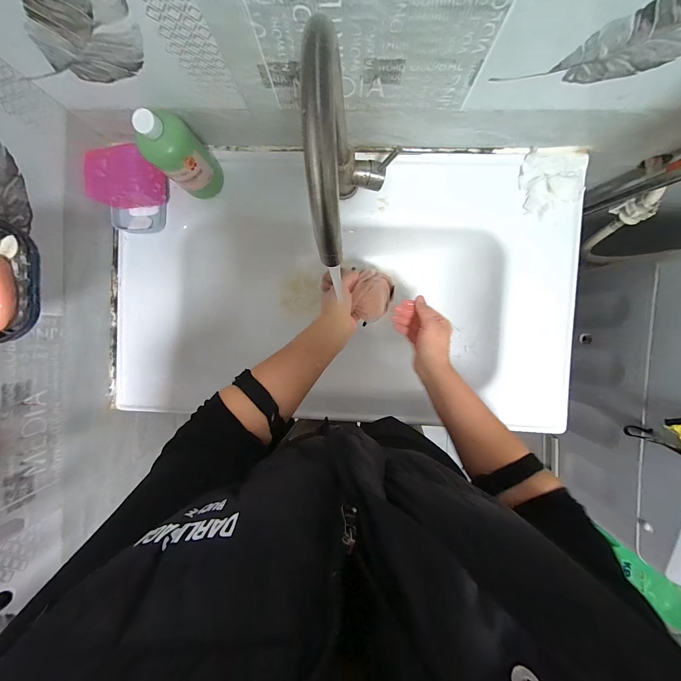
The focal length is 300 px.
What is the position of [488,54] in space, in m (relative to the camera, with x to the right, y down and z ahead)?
(0.162, -0.314, 0.329)

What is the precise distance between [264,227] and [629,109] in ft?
1.89

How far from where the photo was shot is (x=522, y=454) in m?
0.35

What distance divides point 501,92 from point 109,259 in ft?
2.15

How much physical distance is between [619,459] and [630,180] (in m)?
0.51

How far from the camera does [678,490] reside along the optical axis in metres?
0.44

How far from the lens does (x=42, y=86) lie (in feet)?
1.31

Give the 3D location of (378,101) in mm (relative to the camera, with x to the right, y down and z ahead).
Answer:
(51, -321, 403)

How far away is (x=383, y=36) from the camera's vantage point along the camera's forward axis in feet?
1.02

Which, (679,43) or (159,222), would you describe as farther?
(159,222)

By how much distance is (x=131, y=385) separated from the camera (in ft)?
1.82

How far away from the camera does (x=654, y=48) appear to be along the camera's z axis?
0.31 meters

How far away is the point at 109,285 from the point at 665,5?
0.78 meters

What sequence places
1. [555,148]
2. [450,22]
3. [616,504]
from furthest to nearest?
[616,504], [555,148], [450,22]

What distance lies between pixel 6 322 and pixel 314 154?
0.36 m

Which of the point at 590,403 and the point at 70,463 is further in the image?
the point at 590,403

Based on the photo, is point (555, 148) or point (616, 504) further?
point (616, 504)

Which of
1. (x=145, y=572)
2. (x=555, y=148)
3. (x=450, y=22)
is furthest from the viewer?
(x=555, y=148)

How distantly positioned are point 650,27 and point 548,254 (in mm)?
274

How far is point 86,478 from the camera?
51.9 centimetres

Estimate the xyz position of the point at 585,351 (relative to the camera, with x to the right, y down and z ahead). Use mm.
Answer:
(502, 22, 615)

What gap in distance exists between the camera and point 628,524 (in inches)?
20.26

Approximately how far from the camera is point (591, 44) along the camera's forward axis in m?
0.31
